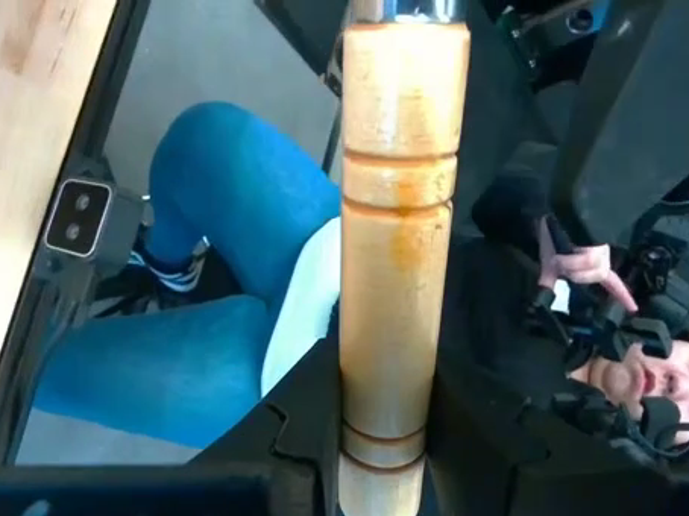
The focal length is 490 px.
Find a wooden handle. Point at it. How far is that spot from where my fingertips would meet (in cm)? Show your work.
Where the fingertips would meet: pixel (375, 363), depth ~ 11.0 cm
Wooden handle: pixel (405, 58), depth ~ 6.5 cm
Forward = object depth - fingertip depth = 6.5 - 11.0 = -4.5 cm
Right of the fingertips ~ 0.0 cm
Down from the fingertips ~ -4.8 cm
Total distance = sqrt(forward**2 + right**2 + down**2) = sqrt((-4.5)**2 + 0.0**2 + (-4.8)**2) = 6.6 cm
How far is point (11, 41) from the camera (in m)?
0.268
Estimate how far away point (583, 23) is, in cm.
12.8
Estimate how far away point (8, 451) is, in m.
0.302
